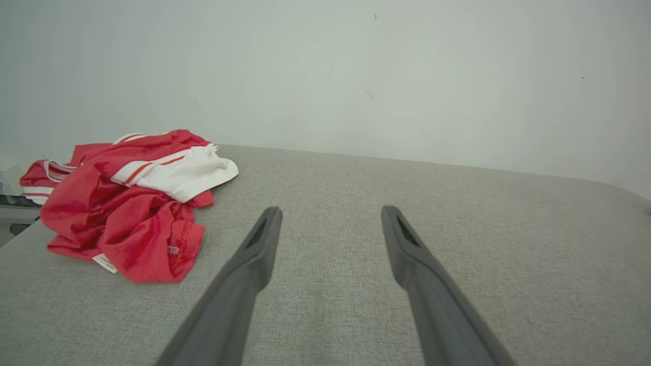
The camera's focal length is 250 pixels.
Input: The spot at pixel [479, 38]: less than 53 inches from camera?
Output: yes
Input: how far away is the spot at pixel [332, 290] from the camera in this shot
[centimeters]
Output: 20.5 centimeters
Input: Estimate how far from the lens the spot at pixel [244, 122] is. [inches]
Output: 25.6 inches
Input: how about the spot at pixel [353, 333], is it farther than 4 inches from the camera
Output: yes
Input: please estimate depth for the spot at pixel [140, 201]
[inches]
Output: 9.2 inches
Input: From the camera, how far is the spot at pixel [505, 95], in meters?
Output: 0.621 meters
